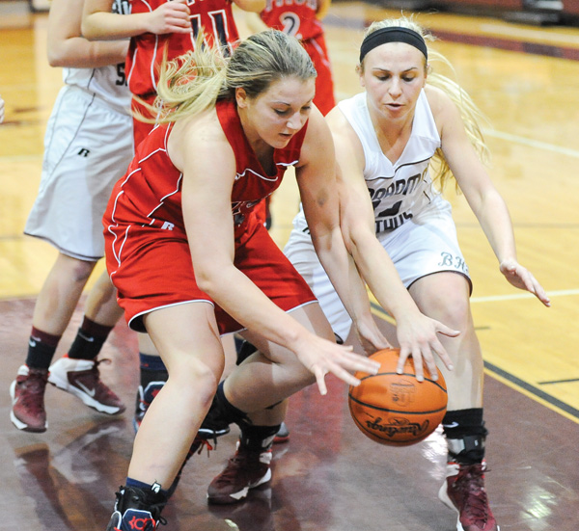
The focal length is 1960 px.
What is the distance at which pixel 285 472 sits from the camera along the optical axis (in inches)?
245

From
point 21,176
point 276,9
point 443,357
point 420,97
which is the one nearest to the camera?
point 443,357

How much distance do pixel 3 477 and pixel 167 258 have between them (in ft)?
3.54

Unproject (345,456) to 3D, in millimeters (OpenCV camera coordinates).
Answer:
(184, 623, 6379)

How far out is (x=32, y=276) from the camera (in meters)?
9.94

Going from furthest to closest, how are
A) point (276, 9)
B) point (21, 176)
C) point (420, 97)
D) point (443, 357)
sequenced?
point (21, 176) → point (276, 9) → point (420, 97) → point (443, 357)

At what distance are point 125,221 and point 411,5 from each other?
30.2 metres

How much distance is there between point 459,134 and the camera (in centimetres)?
615

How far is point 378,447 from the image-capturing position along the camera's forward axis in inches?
257

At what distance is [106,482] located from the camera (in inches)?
236

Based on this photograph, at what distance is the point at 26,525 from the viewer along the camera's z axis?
5.45m

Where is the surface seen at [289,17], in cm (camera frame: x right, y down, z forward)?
(0, -125, 985)

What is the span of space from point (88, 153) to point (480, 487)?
2.22 metres

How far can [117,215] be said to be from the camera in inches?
220

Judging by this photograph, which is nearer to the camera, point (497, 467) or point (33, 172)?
point (497, 467)

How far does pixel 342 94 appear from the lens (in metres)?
19.9

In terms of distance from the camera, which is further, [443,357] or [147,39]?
[147,39]

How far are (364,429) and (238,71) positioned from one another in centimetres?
101

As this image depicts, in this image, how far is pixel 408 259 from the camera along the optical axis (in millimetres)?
6109

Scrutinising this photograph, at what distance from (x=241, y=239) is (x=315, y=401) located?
159 centimetres

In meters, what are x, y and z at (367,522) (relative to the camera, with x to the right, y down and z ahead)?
(0.22, 0.73, 5.54)

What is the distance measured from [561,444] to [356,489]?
852 millimetres

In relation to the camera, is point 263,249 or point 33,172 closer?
point 263,249
